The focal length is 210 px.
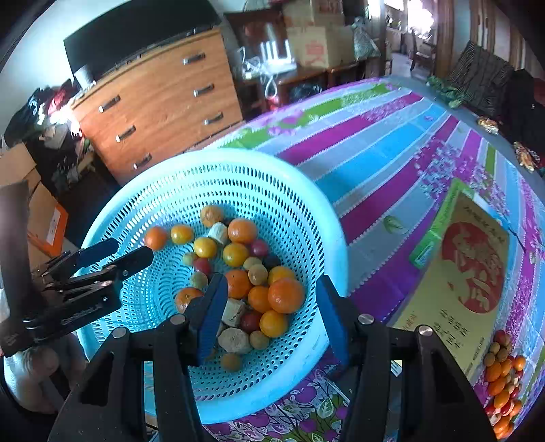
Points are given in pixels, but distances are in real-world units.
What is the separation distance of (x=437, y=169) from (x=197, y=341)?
556mm

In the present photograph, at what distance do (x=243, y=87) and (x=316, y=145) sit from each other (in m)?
0.909

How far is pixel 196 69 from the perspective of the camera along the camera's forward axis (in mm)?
734

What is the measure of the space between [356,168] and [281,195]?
0.685ft

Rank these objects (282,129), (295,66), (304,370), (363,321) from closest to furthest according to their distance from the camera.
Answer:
(363,321) < (304,370) < (282,129) < (295,66)

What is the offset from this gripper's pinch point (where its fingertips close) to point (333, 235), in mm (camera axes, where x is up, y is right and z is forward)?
(28, 60, 71)

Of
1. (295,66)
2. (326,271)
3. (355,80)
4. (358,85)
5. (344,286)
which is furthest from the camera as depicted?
(355,80)

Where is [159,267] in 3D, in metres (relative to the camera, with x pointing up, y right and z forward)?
(-0.069, -0.188, 0.311)

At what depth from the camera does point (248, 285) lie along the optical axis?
0.259 metres

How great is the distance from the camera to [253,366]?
0.196 m

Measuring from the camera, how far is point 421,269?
26.1cm

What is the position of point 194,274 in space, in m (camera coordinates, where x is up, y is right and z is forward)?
(-0.065, -0.103, 0.261)

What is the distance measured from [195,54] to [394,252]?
107.6 cm

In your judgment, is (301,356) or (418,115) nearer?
(301,356)

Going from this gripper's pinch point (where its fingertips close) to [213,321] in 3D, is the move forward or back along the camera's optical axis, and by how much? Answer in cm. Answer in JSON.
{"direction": "back", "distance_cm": 4.6}

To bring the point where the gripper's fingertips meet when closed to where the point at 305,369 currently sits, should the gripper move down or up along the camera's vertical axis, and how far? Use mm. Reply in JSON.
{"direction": "down", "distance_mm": 73}

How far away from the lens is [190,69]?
2.364 feet

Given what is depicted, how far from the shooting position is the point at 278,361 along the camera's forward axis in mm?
167

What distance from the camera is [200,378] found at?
0.628 feet

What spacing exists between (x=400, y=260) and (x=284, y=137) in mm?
369

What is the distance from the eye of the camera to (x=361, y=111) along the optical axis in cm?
52.0

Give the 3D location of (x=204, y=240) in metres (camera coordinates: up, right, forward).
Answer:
(-0.021, -0.101, 0.301)

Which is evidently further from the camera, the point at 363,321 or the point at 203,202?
the point at 203,202

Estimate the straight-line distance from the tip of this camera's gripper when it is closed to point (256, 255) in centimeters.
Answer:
16.4

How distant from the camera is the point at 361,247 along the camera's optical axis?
30.0cm

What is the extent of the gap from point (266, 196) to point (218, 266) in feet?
0.410

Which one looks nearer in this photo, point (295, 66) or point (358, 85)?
point (358, 85)
